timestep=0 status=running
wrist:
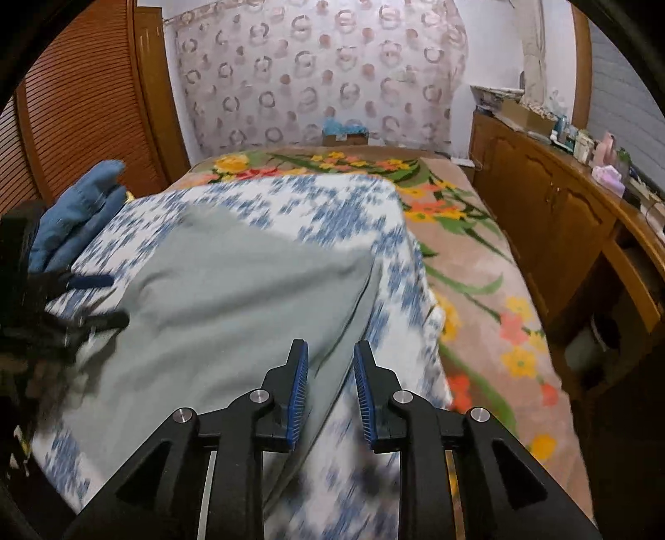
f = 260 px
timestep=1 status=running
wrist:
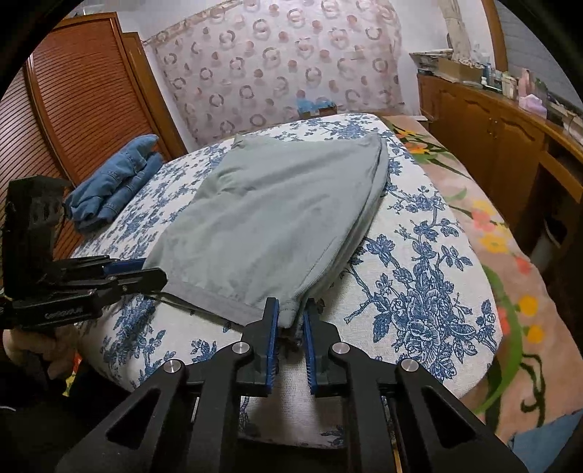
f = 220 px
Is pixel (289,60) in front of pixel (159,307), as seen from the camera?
no
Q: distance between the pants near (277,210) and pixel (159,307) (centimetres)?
13.2 cm
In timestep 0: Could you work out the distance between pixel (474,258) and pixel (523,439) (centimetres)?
45.3 cm
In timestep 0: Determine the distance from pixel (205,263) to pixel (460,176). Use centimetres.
114.3 cm
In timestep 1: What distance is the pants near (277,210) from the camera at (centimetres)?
19.0 cm
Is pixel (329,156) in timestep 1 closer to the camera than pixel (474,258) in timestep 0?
yes
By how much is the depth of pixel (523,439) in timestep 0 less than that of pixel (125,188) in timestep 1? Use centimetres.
8.1 cm
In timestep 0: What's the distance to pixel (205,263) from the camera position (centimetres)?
20.0 cm
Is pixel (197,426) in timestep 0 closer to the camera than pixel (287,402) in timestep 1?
yes
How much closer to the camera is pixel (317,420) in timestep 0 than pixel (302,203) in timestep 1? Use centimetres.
6.8 cm
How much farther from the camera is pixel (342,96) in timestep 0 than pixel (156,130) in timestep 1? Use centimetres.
40.3 cm
